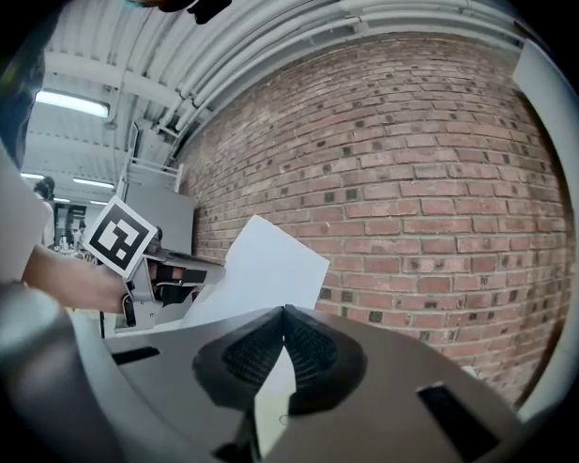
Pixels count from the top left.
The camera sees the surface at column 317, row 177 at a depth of 53 centimetres.
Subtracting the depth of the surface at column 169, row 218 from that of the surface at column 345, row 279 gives -33 centimetres.
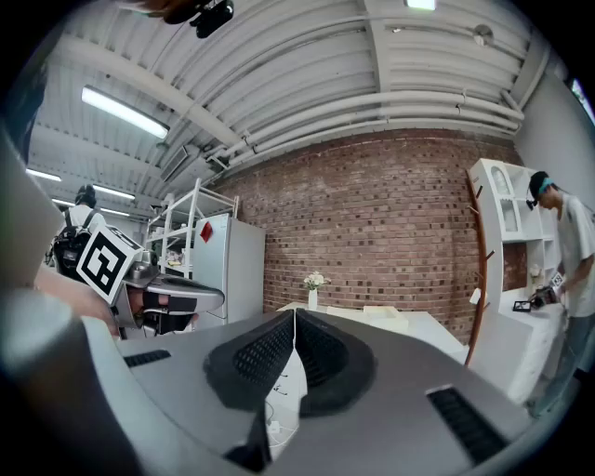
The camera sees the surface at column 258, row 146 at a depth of 147 centimetres.
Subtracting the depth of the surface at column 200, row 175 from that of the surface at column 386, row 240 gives -95 centimetres.
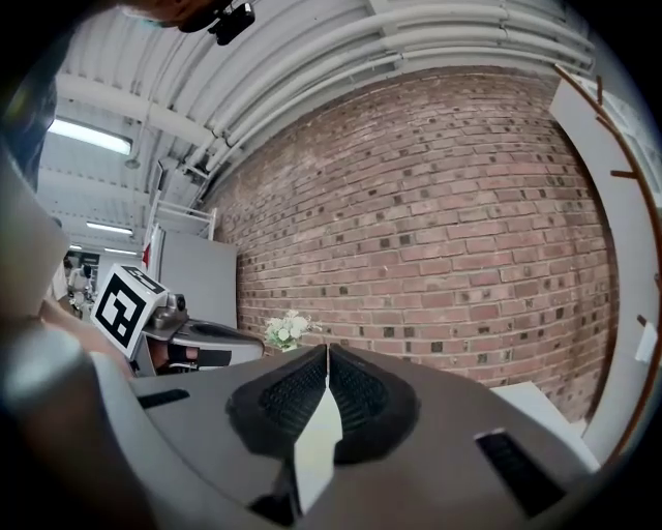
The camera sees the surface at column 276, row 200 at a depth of 94 centimetres.
